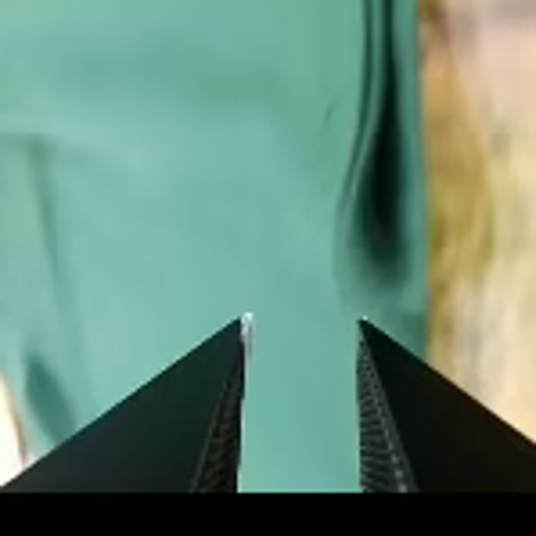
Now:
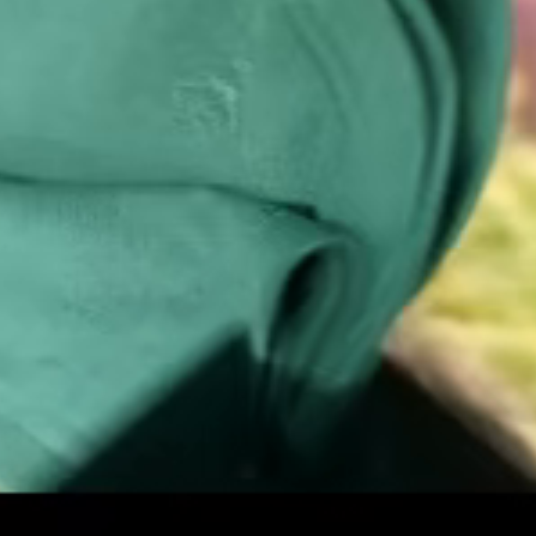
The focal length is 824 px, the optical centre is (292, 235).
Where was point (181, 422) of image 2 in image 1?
on the gripper
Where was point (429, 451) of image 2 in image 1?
on the gripper
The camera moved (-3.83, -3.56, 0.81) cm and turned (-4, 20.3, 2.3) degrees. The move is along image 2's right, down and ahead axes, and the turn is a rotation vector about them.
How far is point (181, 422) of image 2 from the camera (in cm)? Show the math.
In image 1: it moves with the camera, so can't triangulate
Depth by eye ≈ 11.6 cm
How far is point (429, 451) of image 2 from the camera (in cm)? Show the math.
In image 1: it moves with the camera, so can't triangulate
Depth by eye ≈ 11.0 cm
